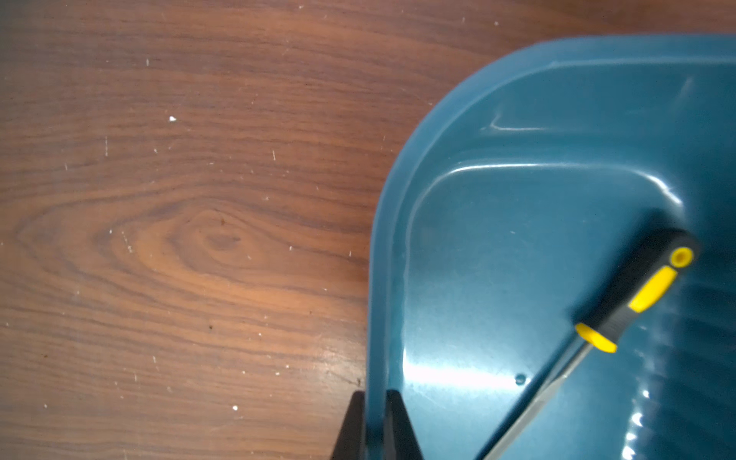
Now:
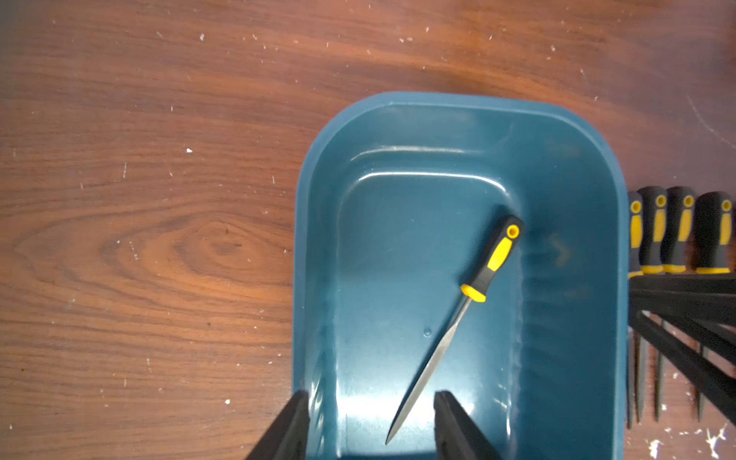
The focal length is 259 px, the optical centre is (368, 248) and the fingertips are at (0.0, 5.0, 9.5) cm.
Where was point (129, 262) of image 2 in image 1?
[124, 254]
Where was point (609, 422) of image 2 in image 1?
out of view
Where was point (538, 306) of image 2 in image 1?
[696, 362]
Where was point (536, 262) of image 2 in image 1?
[705, 299]
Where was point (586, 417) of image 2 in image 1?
out of view
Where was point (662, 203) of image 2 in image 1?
out of view
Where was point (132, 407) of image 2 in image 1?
[145, 402]
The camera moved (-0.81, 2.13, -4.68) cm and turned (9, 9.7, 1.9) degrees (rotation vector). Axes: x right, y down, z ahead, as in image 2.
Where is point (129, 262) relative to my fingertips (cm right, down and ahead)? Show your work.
In image 1: (124, 254)
Lens distortion: small
Without the rotation = (124, 254) rotated by (-9, -9.7, -1.9) degrees = (19, 312)
Disparity in x = 19 − 129 = -110 px
Pixels from centre = 19 − 368 = -349 px
Depth = (focal length × move right − pixels from centre × move ahead) / disparity = (259 × (-0.81) − (-349) × (-4.68)) / (-110) = (-209.79 − 1633.32) / (-110) = -1843.11 / (-110) = 16.8 cm
Right of the camera ≈ -15.5 cm
Down from the camera ≈ 0.7 cm
Offset = (right, down, depth) − fingertips = (-15.5, 0.7, 16.8) − (0.0, 5.0, 9.5) = (-15.5, -4.3, 7.3) cm
Is that point where the fingertips would close? no
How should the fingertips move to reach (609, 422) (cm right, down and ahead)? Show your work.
In image 1: out of view, so can't triangulate
Depth ≈ 13.2 cm
Right of the camera ≈ 12.4 cm
Down from the camera ≈ 8.3 cm
Offset = (right, down, depth) − fingertips = (12.4, 8.3, 13.2) − (0.0, 5.0, 9.5) = (12.4, 3.3, 3.7) cm
Is that point where the fingertips would close? no
